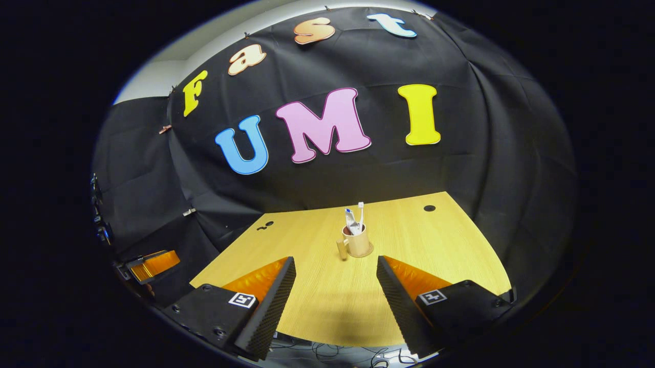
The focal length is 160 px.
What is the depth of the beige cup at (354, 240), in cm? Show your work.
Actual size ~ 9.8 cm
Opposite edges: (337, 243), (368, 239)
Apparent size = sqrt((368 - 337)**2 + (243 - 239)**2) = 31 px
Depth = focal length * actual size / apparent size = 160 * 9.8 / 31 = 50.6 cm
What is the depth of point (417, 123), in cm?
57.0
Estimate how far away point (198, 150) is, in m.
0.77
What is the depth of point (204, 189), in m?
0.90
